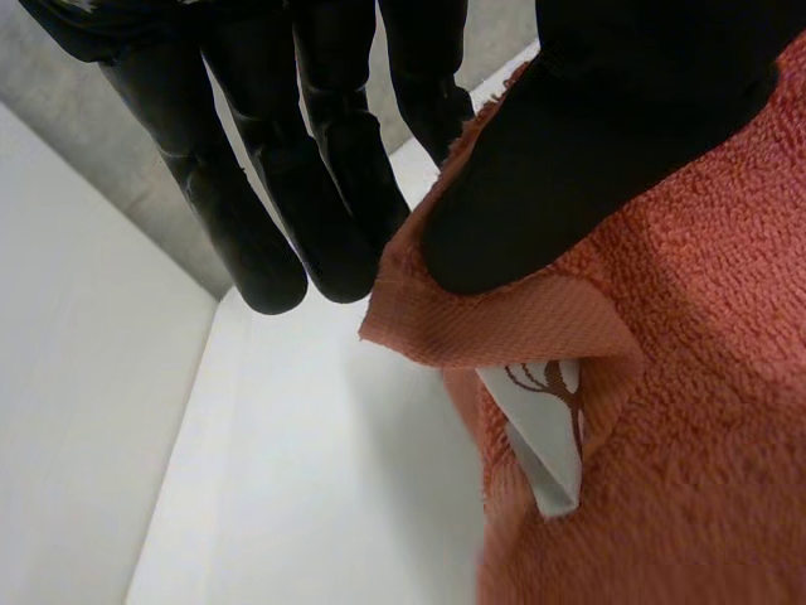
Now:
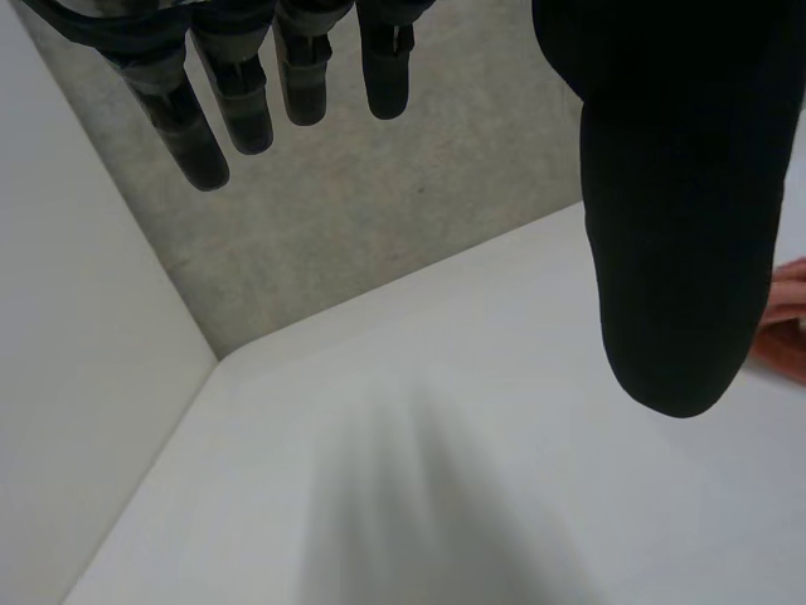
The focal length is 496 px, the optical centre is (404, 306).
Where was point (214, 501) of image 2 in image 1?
[264, 461]
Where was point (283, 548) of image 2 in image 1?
[383, 507]
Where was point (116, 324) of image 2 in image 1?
[76, 283]
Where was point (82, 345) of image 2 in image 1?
[36, 317]
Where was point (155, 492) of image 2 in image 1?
[189, 466]
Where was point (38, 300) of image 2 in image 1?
out of view
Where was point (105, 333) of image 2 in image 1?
[63, 297]
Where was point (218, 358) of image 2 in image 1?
[217, 299]
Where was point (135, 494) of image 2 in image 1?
[166, 475]
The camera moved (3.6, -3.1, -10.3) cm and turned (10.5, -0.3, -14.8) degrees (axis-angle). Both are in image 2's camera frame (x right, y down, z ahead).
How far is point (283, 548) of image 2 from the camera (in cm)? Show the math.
Match in image 1: (383, 507)
Lens distortion: small
With the camera's turn undone = (383, 507) rotated by (-10.5, 0.3, 14.8) degrees = (316, 608)
Shift in y = 608 - 548 = 60 px
Pixels from centre = 608 - 306 = 302 px
Depth = (focal length · move down - pixels from centre · move ahead) / shift = (496 · (-3.1) - 302 · (-10.3)) / 60 = (-1537.6 - (-3110.6)) / 60 = 1573 / 60 = 26.2 cm
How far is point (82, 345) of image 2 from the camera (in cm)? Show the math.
Match in image 1: (36, 317)
Lens distortion: small
With the camera's turn undone = (36, 317) rotated by (-10.5, 0.3, 14.8) degrees = (37, 313)
Shift in x = 37 - 82 = -45 px
Pixels from centre = 37 - 404 = -367 px
Depth = (focal length · move right - pixels from centre · move ahead) / shift = (496 · 3.6 - (-367) · (-10.3)) / (-45) = (1785.6 - 3780.1) / (-45) = -1994.5 / (-45) = 44.3 cm
